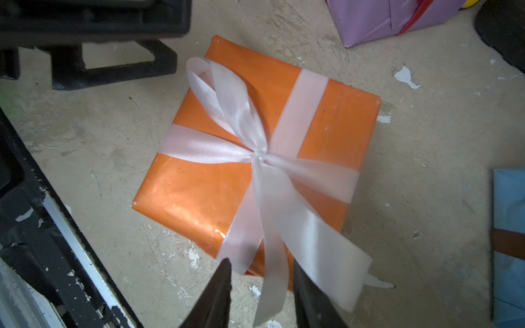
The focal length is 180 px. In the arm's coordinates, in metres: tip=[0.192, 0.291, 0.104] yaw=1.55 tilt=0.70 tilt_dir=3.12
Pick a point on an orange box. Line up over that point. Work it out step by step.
Orange box: at (190, 195)
Spot straight below the gripper: (262, 260)
Gap right in the image ≈ -0.046 m
Gap up in the image ≈ 0.036 m
Image right, in the arm's axes = (cos(yaw), sin(yaw)) = (cos(1.55), sin(1.55)) = (0.021, 1.000)
Image up, in the arm's axes = (-sin(yaw), cos(yaw)) = (-1.000, 0.021)
Move = gap right × image right + gap up × image up = -0.046 × (0.021, 1.000) + 0.036 × (-1.000, 0.021) = (-0.037, -0.045) m
New position = tip + move = (0.192, 0.291) + (-0.037, -0.045) = (0.155, 0.246) m
Distance to move = √((-0.037)² + (-0.045)²) = 0.058 m
Lined up before moving (within 0.02 m)? 0.058 ≥ 0.02, so no
